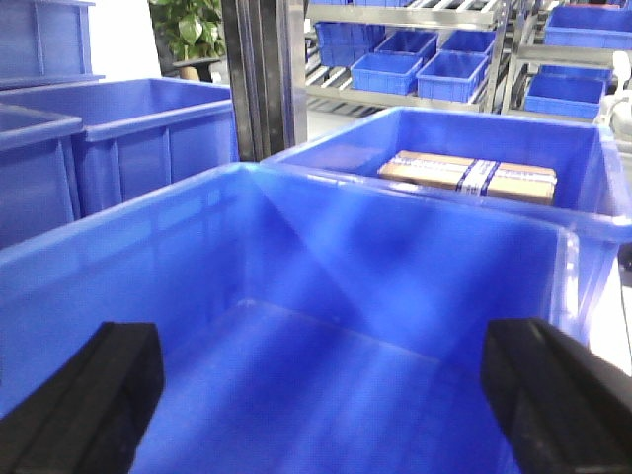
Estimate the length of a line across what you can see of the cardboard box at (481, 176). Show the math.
Real span ~ 26.3 cm
Edges: (386, 163), (554, 187)
Span in the image = sqrt((554 - 386)**2 + (187 - 163)**2) = 170 px
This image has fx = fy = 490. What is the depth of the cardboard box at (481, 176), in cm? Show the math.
Distance from the camera = focal length * real span / span in the image = 490 * 26.3 / 170 = 75.8 cm
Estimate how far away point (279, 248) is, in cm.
52.5
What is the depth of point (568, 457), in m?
0.076
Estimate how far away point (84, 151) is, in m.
0.609
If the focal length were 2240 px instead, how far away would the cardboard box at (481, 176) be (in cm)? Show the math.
Distance from the camera = focal length * real span / span in the image = 2240 * 26.3 / 170 = 346.5 cm
